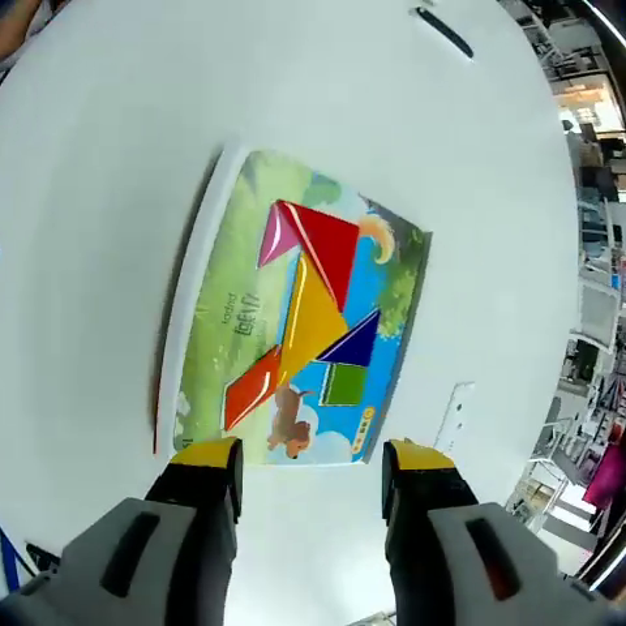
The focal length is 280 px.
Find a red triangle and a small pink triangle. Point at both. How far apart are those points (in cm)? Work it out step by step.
Red triangle: at (326, 235), depth ≈ 17.2 cm
Small pink triangle: at (279, 238), depth ≈ 16.0 cm
Difference in the image plane ≈ 2.9 cm
Depth difference = 17.2 - 16.0 = 1.2 cm
Total distance = √(difference in the image plane² + depth difference²) = √(2.9² + 1.2²) = 3.1 cm
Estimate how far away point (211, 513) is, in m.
0.060
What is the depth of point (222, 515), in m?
0.065
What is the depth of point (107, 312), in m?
0.143
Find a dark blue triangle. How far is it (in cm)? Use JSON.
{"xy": [352, 348], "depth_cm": 19.1}
